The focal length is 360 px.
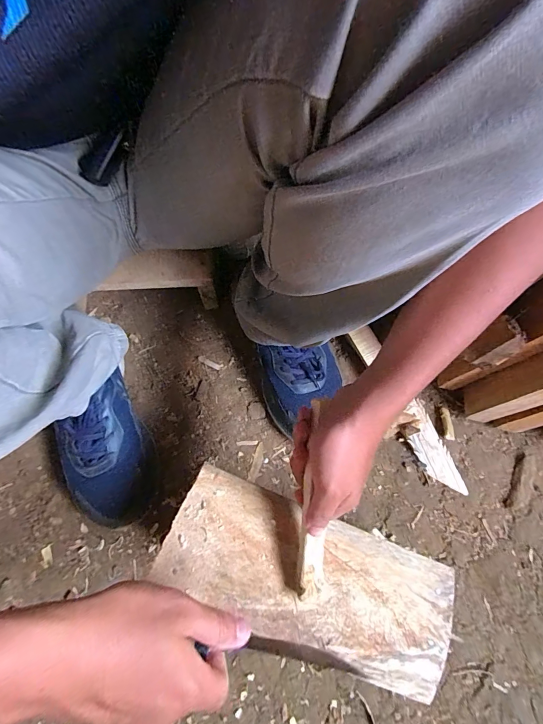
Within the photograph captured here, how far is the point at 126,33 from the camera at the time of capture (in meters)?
0.24

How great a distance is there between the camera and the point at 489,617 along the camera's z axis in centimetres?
43.7

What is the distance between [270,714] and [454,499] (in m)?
0.33

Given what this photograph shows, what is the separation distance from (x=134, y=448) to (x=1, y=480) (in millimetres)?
196

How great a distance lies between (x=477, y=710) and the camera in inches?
15.81

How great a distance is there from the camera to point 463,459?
50.8cm

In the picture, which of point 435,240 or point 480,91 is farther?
point 435,240

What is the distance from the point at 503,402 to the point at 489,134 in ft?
1.43

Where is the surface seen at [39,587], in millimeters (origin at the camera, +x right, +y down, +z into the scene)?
(-287, 279, 446)

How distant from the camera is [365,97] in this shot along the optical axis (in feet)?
0.40

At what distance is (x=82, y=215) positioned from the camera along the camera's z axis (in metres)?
0.32

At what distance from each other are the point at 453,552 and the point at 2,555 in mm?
576

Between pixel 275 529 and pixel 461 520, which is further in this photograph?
pixel 461 520

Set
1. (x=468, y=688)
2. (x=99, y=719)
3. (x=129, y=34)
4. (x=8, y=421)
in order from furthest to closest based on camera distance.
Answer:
(x=468, y=688), (x=8, y=421), (x=129, y=34), (x=99, y=719)

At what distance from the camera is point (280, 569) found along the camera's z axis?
341 mm

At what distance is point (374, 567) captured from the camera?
1.133 ft

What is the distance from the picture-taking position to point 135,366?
0.54 m

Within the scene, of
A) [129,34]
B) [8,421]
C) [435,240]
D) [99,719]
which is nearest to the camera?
[435,240]

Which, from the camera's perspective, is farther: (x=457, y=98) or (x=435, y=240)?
(x=435, y=240)

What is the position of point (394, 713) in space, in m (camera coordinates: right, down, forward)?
(0.136, 0.389, 0.399)

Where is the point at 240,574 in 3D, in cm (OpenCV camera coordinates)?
(-2.9, 19.8, 33.7)

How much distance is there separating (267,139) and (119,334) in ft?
1.06

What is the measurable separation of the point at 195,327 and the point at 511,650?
1.906 feet
